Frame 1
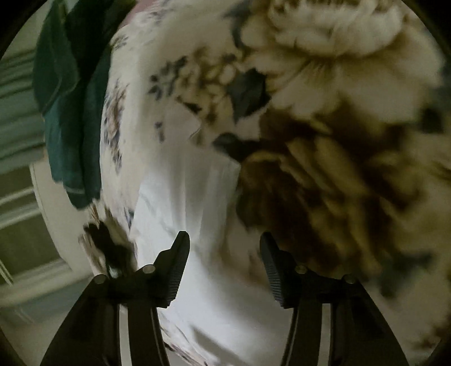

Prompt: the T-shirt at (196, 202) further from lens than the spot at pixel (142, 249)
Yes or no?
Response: no

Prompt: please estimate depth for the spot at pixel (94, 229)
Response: 42.7cm

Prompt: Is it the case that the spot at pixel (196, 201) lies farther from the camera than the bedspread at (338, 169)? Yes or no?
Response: yes

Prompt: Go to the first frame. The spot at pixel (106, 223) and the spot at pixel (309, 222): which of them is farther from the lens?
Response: the spot at pixel (106, 223)

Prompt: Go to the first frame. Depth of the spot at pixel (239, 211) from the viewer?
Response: 14.7cm

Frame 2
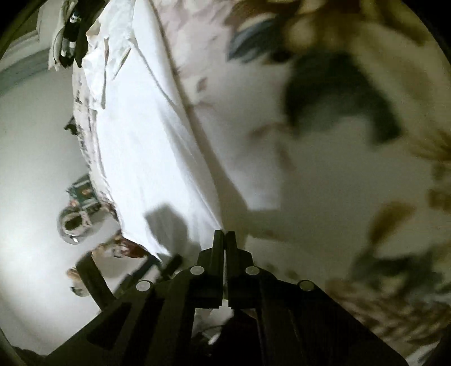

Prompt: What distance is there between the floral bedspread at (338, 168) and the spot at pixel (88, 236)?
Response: 239.2cm

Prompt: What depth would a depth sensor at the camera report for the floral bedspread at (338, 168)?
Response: 6.3cm

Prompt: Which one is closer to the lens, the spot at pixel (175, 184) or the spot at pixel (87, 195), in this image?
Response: the spot at pixel (175, 184)

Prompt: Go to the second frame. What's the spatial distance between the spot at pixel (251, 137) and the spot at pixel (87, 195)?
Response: 193.1cm

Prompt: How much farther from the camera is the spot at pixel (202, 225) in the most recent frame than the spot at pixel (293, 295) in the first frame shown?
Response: 9.2cm

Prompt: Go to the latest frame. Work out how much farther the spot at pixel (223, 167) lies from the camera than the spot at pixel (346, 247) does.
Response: 3.8cm

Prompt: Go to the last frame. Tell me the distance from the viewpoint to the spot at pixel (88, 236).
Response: 160.1cm

